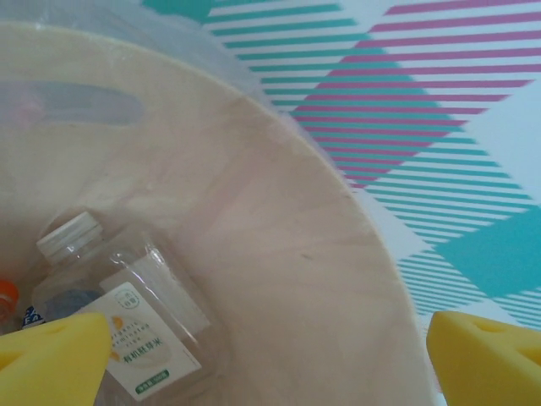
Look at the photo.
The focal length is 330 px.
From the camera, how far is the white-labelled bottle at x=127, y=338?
About 0.239 metres from the camera.

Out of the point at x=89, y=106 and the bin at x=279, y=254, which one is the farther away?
The bin at x=279, y=254, I'd say.

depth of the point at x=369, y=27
The camera is 0.197 metres from the point at x=369, y=27.

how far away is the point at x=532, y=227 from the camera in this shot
Estimated at 0.250 metres.

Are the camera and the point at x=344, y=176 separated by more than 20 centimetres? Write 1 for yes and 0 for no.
1

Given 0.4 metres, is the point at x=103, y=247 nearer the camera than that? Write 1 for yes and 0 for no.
1

